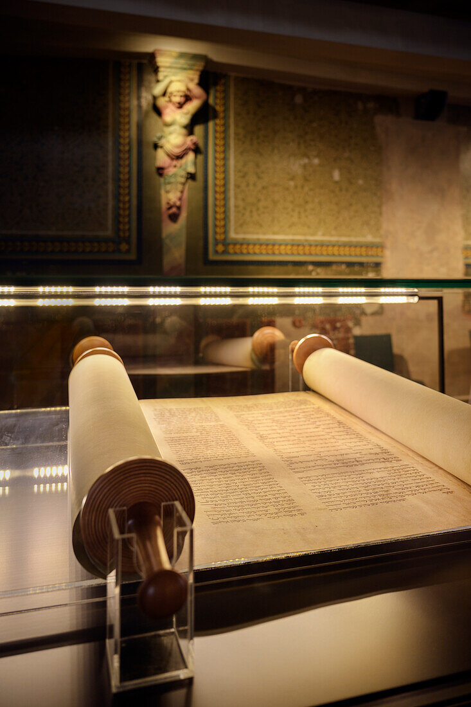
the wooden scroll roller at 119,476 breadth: 14.8 centimeters.
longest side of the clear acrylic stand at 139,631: 25.3 centimeters.
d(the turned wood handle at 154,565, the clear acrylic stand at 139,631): 20.8 centimeters.
